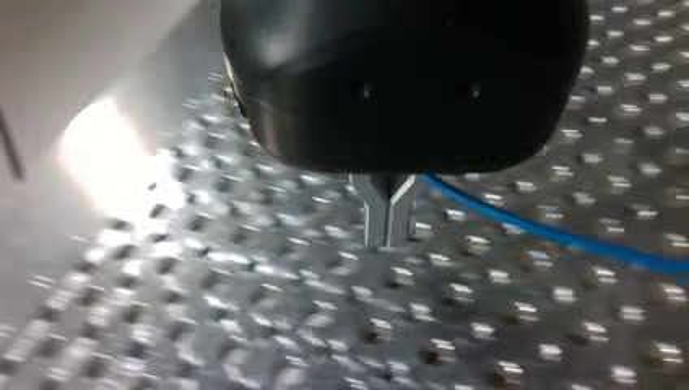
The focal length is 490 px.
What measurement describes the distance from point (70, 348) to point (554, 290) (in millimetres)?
162

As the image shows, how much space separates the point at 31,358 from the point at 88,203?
6.5 centimetres

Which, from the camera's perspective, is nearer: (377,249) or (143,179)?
(377,249)

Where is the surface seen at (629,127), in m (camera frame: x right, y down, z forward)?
(0.110, -0.033, 0.196)

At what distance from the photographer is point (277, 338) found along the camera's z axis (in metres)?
0.161

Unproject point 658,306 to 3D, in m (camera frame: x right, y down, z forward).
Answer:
(0.095, 0.030, 0.153)

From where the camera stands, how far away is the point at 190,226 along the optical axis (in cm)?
19.2

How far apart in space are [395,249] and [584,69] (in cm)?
12.3

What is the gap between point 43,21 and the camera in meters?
0.302

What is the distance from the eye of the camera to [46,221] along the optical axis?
7.94 inches

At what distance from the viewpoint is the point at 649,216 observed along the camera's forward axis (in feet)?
0.563

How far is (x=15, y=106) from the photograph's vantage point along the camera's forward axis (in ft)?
0.821

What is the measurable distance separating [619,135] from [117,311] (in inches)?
7.82

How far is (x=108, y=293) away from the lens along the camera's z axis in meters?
0.178

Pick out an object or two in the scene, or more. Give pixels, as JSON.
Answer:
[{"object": "cable", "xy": [553, 234]}]

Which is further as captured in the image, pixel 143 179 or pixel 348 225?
pixel 143 179

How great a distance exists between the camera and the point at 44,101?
0.250m

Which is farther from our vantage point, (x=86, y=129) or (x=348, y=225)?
(x=86, y=129)
